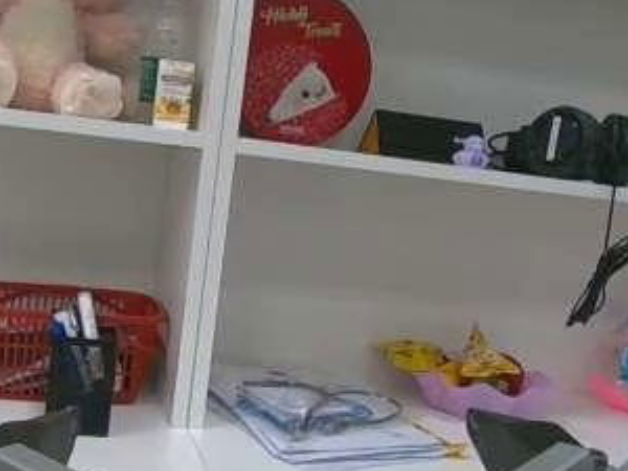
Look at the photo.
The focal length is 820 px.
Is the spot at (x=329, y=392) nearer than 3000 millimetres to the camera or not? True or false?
True
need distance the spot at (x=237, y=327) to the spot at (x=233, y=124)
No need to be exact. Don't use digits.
Three hundred seventy-seven millimetres
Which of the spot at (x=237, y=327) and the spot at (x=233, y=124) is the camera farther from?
The spot at (x=237, y=327)
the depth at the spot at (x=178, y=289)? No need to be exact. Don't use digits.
Nine hundred sixty-three millimetres
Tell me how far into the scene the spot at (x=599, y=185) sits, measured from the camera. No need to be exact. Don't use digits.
One thousand fifty-one millimetres
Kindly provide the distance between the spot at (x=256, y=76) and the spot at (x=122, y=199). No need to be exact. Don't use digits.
Two hundred fifty millimetres
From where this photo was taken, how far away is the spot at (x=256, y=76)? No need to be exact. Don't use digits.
One thousand fifty millimetres
